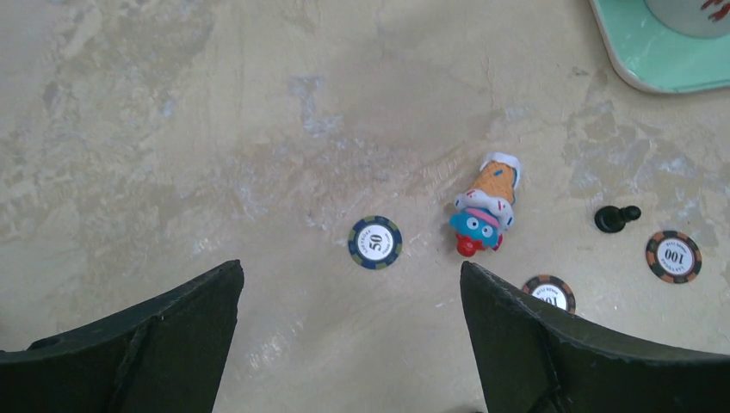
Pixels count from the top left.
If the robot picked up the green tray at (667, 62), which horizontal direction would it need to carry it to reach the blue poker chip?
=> Left.
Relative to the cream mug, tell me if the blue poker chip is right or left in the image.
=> Left.
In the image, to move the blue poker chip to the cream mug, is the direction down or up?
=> Up.
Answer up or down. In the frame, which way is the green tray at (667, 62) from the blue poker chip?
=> Up.
